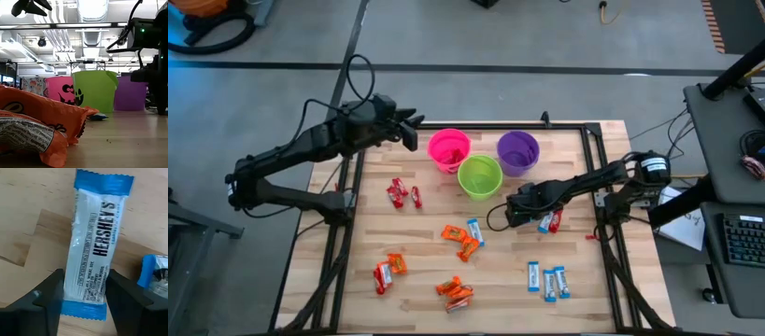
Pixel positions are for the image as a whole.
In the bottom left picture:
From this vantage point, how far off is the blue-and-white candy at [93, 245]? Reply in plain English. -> From the lens, the blue-and-white candy at [93, 245] is about 8.8 centimeters away.
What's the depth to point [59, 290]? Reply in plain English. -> The camera sees point [59, 290] at a depth of 8.3 centimeters.
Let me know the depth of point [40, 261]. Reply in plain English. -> The camera depth at point [40, 261] is 10.7 centimeters.
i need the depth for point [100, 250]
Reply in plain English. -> The z-distance from the camera to point [100, 250] is 8.9 centimeters.
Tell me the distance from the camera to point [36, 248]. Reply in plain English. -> Point [36, 248] appears at a camera distance of 10.4 centimeters.
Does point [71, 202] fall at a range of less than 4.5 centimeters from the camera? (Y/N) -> N.
